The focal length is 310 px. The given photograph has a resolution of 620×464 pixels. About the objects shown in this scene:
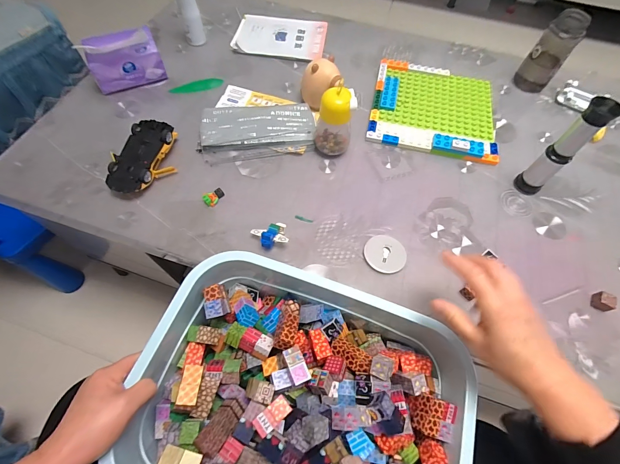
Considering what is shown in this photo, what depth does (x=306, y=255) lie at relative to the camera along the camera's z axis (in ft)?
1.574

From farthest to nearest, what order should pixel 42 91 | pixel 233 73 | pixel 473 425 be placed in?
pixel 42 91 > pixel 233 73 > pixel 473 425

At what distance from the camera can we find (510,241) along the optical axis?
0.508 meters

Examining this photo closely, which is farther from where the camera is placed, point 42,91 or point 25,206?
point 42,91

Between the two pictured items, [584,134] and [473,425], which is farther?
[584,134]

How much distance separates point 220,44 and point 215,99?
190 mm

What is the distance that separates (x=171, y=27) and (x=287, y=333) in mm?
796

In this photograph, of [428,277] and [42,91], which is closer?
[428,277]

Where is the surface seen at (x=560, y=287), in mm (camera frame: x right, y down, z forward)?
(391, 86, 477)

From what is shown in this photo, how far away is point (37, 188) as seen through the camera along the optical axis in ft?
1.646

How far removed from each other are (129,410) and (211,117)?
1.551ft

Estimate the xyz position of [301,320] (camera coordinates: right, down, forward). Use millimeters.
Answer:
(-12, 117, 404)

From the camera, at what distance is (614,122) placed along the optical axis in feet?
2.119

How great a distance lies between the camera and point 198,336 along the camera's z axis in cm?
38.6

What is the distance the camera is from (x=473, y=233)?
0.513 m

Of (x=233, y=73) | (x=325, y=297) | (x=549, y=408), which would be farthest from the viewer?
(x=233, y=73)

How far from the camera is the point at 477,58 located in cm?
74.0

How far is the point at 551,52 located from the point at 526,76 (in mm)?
58

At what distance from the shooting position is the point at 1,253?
2.211 feet

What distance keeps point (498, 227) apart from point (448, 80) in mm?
377

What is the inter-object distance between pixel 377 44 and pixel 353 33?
0.067 m

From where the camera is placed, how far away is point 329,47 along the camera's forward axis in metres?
0.734

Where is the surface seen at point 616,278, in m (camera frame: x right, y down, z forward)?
(0.488, 0.074, 0.487)
